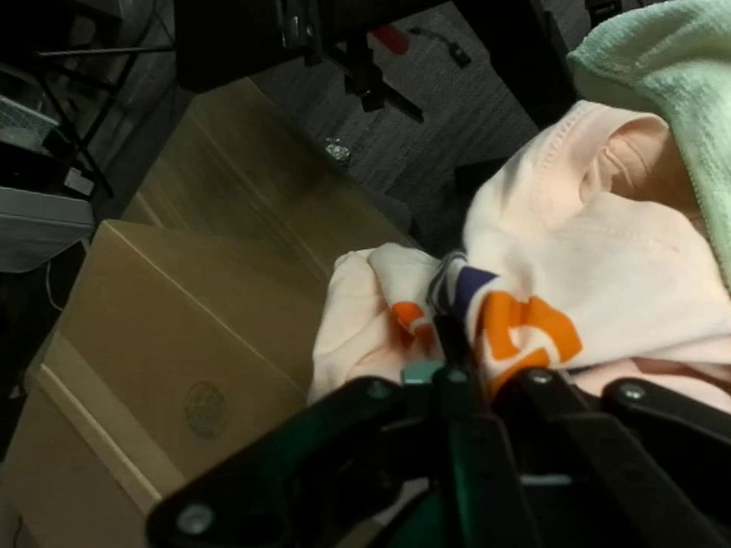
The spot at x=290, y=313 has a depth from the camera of 24 inches.
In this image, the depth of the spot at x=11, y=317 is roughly 102 inches.
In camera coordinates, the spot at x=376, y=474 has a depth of 5 inches.
